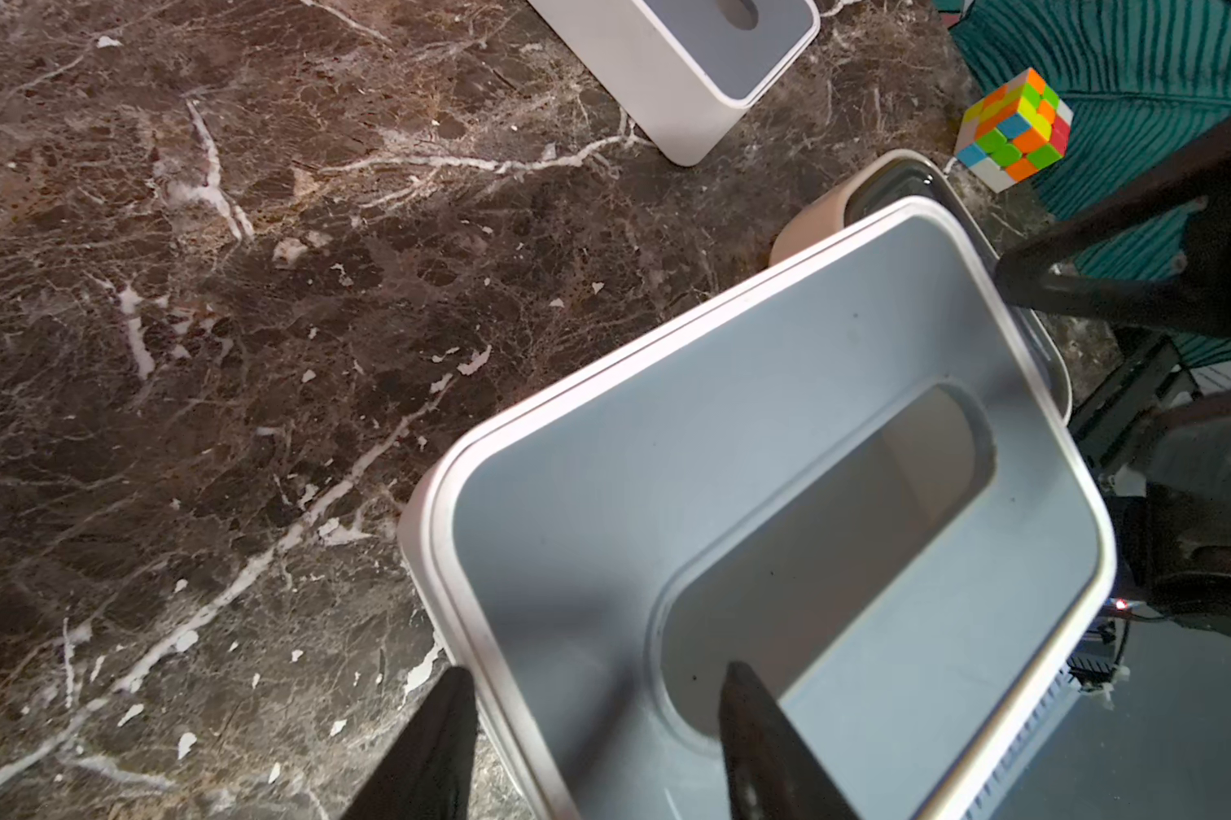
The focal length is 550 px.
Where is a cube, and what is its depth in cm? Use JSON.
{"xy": [1015, 127], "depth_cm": 44.1}
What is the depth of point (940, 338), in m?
0.16
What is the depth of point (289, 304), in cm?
26.2
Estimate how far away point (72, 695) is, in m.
0.20
